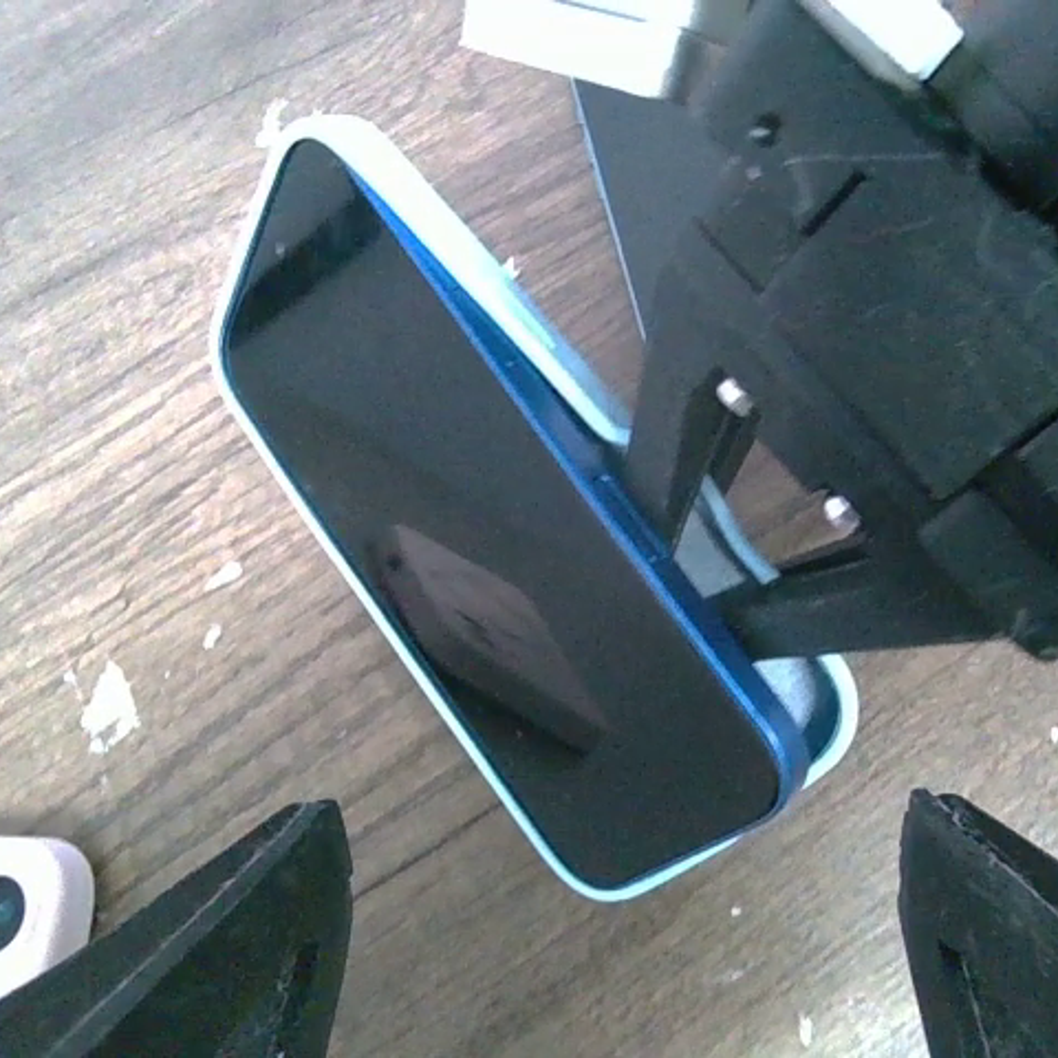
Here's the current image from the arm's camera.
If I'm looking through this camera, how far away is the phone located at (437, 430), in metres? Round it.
~0.16 metres
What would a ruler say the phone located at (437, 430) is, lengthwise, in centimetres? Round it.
~15 centimetres
